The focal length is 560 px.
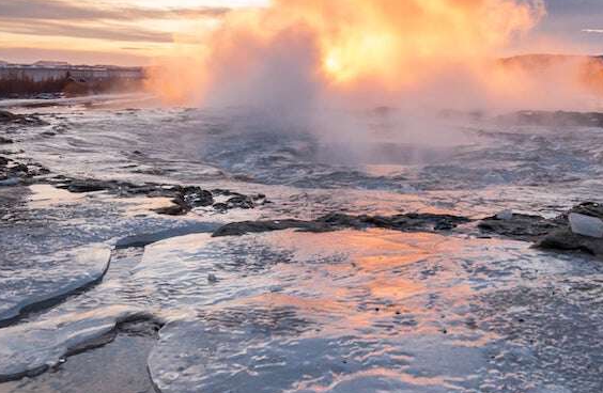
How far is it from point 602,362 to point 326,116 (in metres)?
18.2

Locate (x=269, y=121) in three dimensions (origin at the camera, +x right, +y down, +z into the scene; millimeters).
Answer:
(-1031, -2829, 20730)

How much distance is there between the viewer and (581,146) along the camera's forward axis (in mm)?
14700

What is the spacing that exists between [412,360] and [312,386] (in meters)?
0.68

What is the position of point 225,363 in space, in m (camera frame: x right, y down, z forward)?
(-0.46, 1.05, 3.96)

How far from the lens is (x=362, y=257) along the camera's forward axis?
6.16m

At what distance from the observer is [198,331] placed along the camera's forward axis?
176 inches

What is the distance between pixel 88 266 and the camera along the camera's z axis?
6076 millimetres

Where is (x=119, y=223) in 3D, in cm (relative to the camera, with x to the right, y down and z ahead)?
(-223, 28, 765)

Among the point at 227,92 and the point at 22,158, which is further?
the point at 227,92

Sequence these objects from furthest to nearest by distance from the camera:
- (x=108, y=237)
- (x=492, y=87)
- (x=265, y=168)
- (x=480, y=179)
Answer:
(x=492, y=87) → (x=265, y=168) → (x=480, y=179) → (x=108, y=237)

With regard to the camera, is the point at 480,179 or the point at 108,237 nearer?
the point at 108,237

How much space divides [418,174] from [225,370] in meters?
8.49

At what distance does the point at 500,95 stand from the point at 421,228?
76.8ft

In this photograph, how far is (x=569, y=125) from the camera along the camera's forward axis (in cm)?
1958

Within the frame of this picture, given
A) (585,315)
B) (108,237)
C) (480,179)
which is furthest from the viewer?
(480,179)

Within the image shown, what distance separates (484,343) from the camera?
3.93 meters

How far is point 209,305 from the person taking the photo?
16.3 feet

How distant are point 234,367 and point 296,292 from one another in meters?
1.38

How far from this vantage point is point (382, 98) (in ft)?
81.4

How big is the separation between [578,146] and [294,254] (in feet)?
38.0

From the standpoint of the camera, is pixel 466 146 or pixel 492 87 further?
pixel 492 87

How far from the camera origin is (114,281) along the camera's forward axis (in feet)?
18.9
